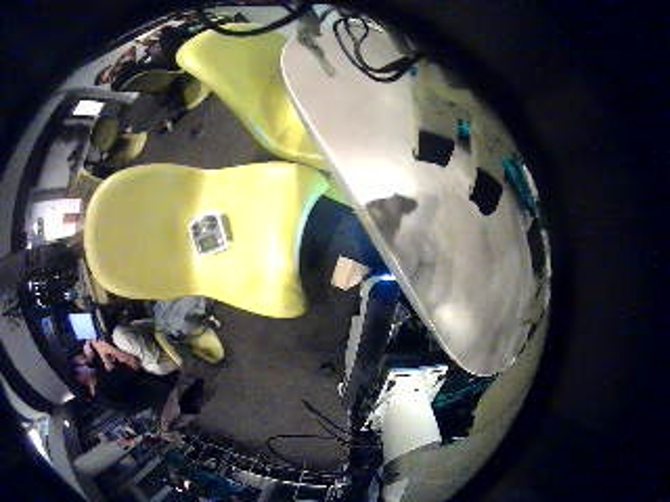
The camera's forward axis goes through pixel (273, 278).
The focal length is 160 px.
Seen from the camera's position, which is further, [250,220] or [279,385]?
[279,385]

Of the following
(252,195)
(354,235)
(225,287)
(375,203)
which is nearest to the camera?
(375,203)

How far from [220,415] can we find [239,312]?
1.705 m

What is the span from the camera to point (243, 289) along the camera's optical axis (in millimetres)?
540

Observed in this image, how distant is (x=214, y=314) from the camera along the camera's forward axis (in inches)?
48.79

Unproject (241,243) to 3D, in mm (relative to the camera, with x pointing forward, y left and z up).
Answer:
(520, 105, 118)

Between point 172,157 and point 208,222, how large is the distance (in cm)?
141.7

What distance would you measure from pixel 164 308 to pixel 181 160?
135.0cm

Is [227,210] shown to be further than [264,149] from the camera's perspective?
No

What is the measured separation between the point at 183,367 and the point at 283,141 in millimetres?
1313

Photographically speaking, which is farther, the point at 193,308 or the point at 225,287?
the point at 193,308

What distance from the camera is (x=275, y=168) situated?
1.410ft

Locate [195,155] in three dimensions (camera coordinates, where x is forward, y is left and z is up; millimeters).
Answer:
(1066, 677, 1084)

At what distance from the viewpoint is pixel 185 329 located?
90.7 centimetres

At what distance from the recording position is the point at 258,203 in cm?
47.4

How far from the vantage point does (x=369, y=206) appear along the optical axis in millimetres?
118

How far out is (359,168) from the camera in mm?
114

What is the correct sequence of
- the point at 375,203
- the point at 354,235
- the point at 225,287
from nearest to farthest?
the point at 375,203, the point at 225,287, the point at 354,235

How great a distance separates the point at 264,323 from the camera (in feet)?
3.625

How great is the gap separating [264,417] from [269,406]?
24.7 centimetres

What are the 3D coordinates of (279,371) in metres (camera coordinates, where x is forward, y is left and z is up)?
(1.154, -0.056, -0.754)

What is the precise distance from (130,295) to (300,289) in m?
0.559

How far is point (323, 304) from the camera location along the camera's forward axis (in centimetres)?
93.4
